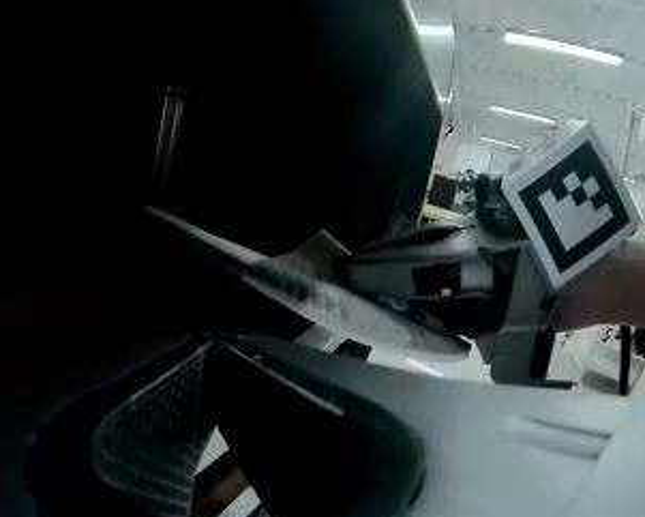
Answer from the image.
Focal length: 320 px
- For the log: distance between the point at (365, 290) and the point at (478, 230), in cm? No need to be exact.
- 9cm
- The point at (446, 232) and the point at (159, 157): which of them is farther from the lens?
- the point at (159, 157)
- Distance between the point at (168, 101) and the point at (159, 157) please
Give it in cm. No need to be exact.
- 11cm
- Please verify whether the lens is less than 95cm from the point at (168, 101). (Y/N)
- Y
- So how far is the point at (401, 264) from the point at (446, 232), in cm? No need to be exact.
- 5cm
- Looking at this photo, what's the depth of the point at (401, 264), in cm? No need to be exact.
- 22cm
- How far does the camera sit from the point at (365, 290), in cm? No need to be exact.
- 25cm
